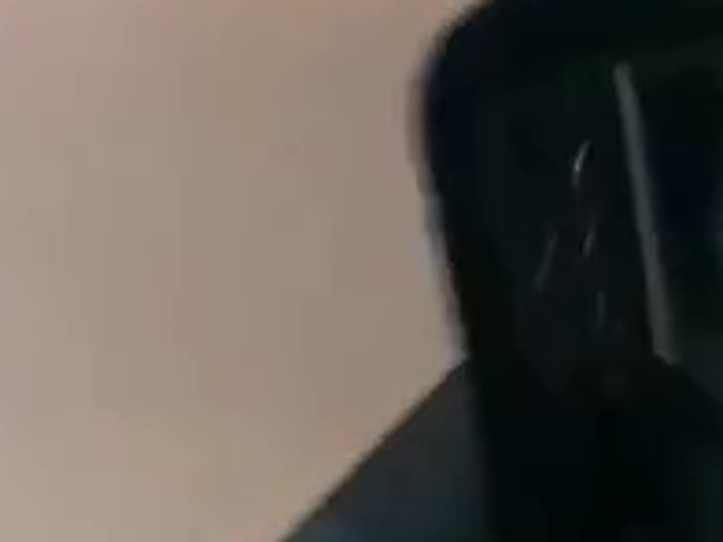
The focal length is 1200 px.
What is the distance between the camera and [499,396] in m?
0.083

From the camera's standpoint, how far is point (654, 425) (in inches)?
3.54

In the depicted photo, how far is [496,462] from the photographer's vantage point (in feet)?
0.273

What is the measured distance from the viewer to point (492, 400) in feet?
0.272

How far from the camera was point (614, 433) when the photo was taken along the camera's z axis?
10.4 centimetres
